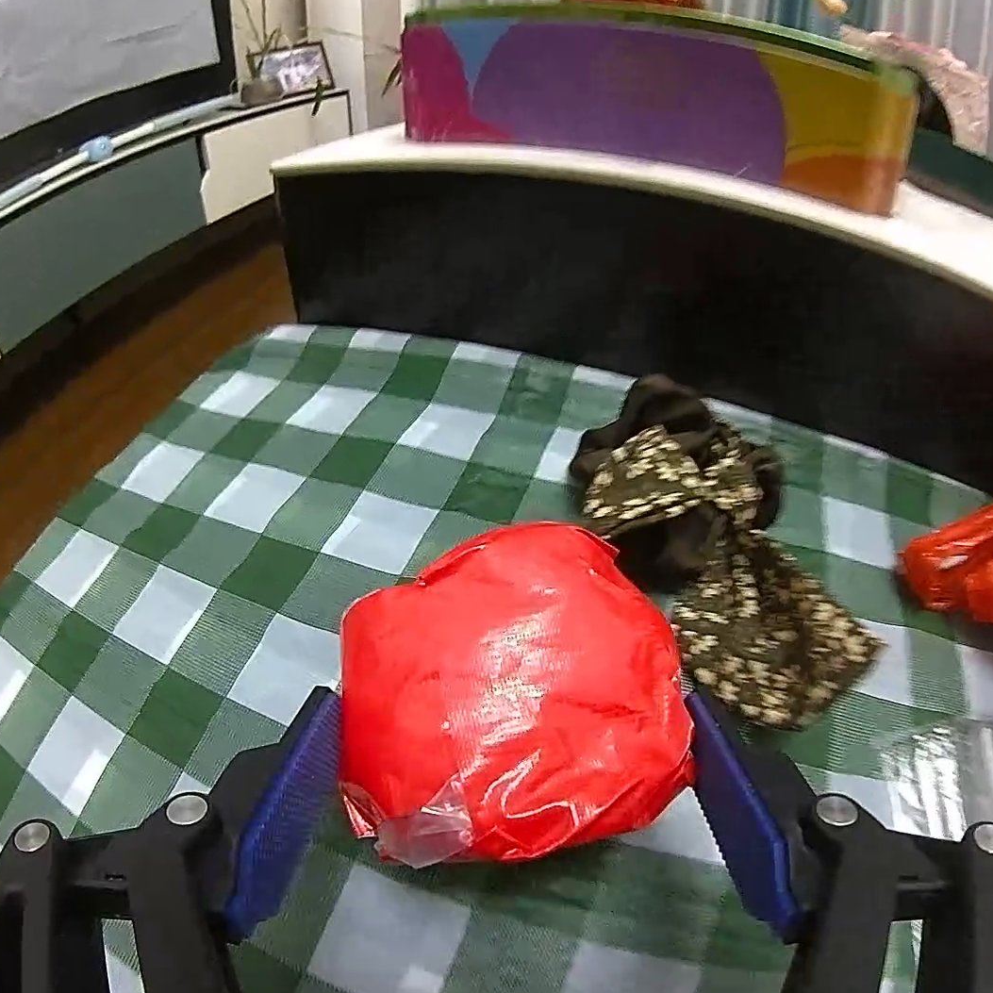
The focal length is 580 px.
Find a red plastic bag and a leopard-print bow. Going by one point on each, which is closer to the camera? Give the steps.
Red plastic bag: pixel (512, 689), depth ≈ 10.3 cm
Leopard-print bow: pixel (763, 635), depth ≈ 15.0 cm
Compare the depths: 10.3 < 15.0
Answer: red plastic bag
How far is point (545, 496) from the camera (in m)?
0.21
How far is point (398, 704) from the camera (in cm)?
10.4
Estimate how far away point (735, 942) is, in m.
0.11
